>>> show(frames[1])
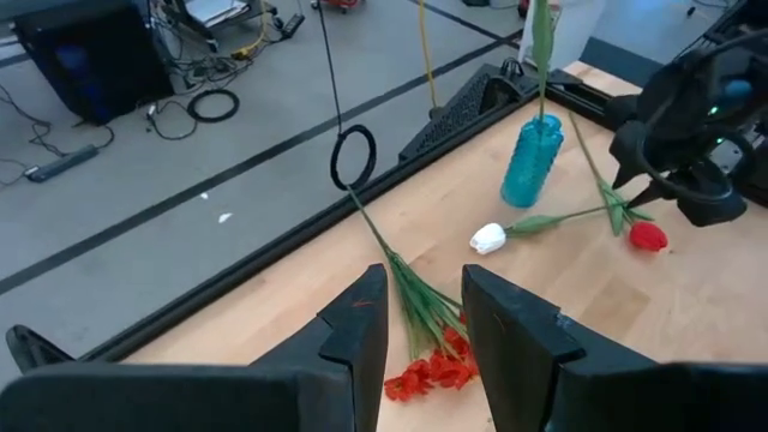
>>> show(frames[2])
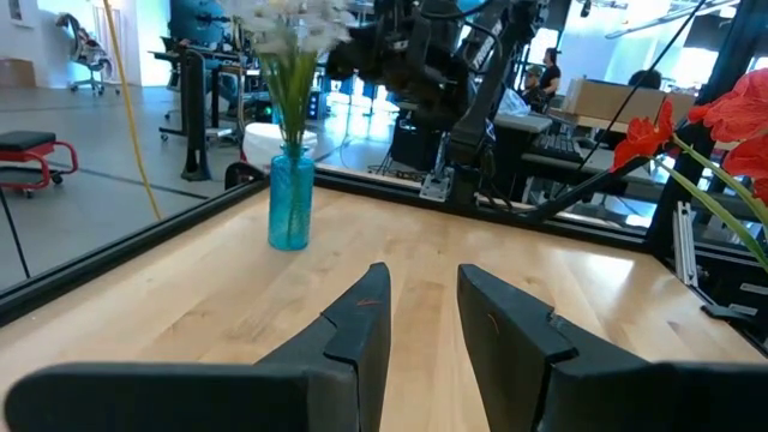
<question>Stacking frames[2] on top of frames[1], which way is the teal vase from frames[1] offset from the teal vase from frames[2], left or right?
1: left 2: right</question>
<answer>2</answer>
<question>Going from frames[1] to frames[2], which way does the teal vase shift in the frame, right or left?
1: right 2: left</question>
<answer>2</answer>
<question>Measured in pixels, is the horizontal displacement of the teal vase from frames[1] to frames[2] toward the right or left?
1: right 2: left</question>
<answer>2</answer>
